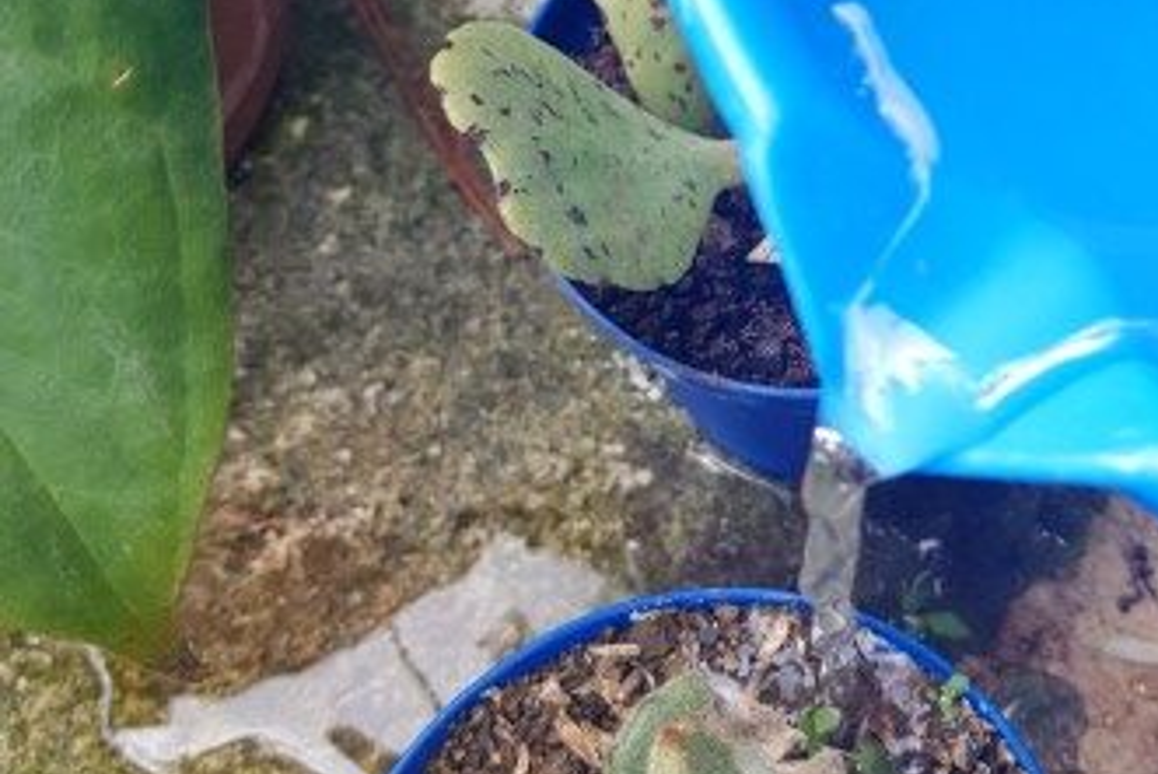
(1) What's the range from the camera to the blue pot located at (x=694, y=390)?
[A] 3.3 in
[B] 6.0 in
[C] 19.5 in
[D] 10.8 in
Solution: [C] 19.5 in
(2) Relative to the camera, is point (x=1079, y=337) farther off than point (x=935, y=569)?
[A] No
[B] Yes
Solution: [A] No
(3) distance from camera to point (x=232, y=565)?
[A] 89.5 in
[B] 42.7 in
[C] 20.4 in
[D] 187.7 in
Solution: [C] 20.4 in
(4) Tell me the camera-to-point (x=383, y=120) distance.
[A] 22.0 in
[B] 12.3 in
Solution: [A] 22.0 in
